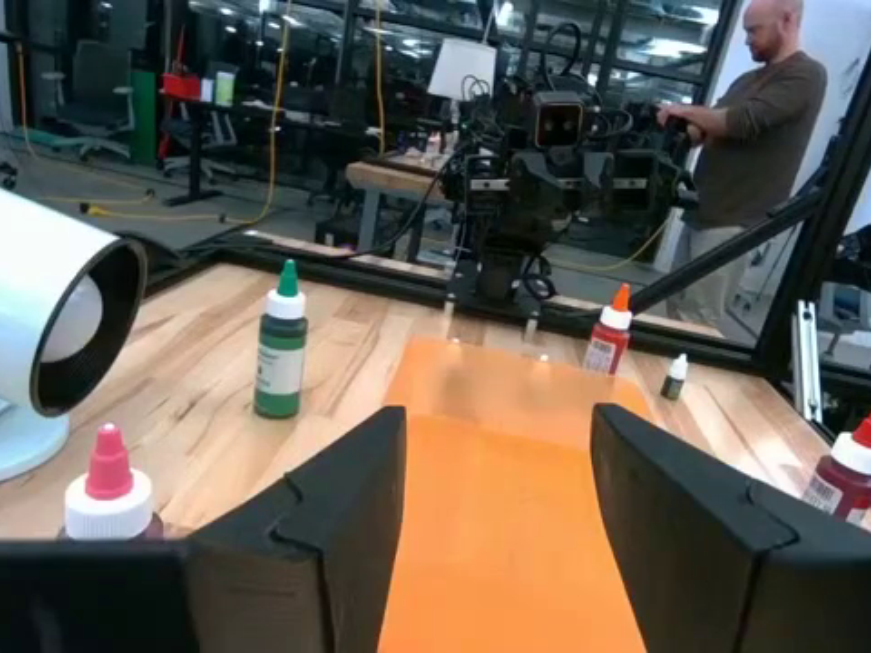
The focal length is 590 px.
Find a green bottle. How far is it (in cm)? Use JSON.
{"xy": [283, 320], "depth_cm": 42.2}
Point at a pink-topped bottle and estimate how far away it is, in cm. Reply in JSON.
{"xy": [109, 514], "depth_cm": 20.1}
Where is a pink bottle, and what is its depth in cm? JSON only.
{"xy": [848, 481], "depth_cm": 36.8}
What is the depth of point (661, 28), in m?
3.695
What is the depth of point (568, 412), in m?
0.490
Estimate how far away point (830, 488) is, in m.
0.374
